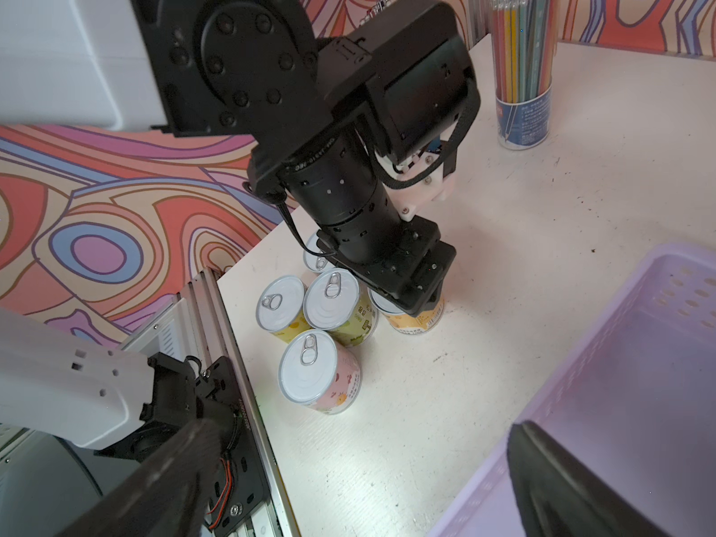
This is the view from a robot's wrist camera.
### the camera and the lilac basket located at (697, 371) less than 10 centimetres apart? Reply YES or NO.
NO

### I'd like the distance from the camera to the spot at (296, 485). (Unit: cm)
Roughly 33.2 centimetres

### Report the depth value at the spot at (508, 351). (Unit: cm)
Roughly 30.6 centimetres

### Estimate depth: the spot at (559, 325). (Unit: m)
Roughly 0.297 metres

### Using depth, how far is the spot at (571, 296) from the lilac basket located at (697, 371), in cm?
Roughly 10.2 centimetres

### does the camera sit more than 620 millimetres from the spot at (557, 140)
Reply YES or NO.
NO

